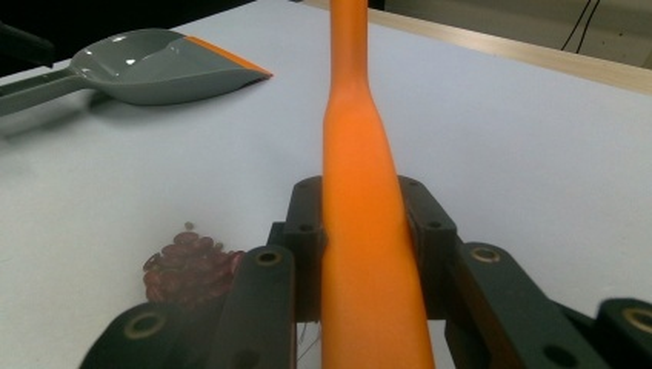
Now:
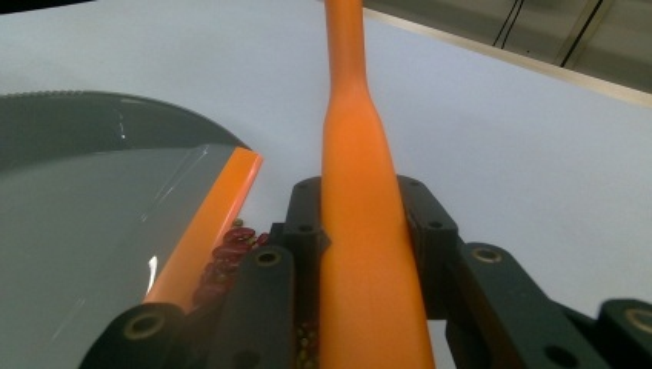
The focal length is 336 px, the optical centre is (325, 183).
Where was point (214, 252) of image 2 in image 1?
[163, 250]
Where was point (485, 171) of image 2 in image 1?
[440, 181]
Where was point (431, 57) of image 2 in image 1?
[433, 62]
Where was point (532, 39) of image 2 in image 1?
[626, 19]
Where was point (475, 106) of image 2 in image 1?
[460, 112]
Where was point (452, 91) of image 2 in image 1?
[441, 97]
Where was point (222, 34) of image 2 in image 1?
[239, 55]
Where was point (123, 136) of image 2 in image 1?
moved
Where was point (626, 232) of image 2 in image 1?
[580, 250]
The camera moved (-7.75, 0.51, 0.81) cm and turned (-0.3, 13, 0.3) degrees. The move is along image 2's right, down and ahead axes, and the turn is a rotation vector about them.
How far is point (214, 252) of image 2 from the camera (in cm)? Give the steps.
In image 1: (163, 250)
Lens distortion: small
With the camera's turn undone = (163, 250) rotated by (0.3, -13, -0.3) degrees = (56, 260)
Disparity in x = 56 − 214 = -158 px
Pixels from centre = 56 − 325 = -269 px
Depth = (focal length × move right − pixels from centre × move ahead) / disparity = (336 × (-7.75) − (-269) × 0.81) / (-158) = (-2604 − (-217.89)) / (-158) = -2386.11 / (-158) = 15.1 cm
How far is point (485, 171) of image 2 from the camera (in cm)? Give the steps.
In image 1: (440, 181)
Lens distortion: small
With the camera's turn undone = (440, 181) rotated by (0.3, -13, -0.3) degrees = (360, 179)
Disparity in x = 360 − 485 = -125 px
Pixels from centre = 360 − 325 = 35 px
Depth = (focal length × move right − pixels from centre × move ahead) / disparity = (336 × (-7.75) − 35 × 0.81) / (-125) = (-2604 − 28.35) / (-125) = -2632.35 / (-125) = 21.1 cm
